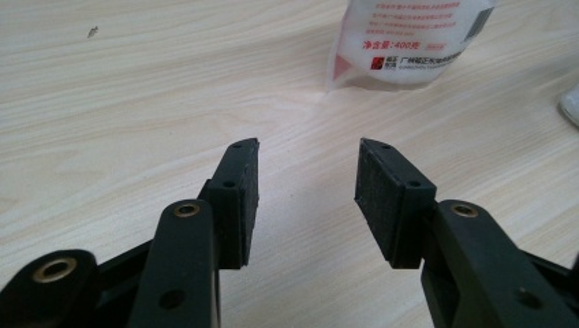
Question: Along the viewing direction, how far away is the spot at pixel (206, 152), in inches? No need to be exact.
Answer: 7

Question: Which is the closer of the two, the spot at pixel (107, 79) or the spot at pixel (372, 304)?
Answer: spot at pixel (372, 304)

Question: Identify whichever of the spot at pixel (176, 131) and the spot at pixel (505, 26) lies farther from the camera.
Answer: spot at pixel (505, 26)

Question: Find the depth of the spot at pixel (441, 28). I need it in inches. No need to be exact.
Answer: 7

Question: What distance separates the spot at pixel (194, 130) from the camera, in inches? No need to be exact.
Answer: 7

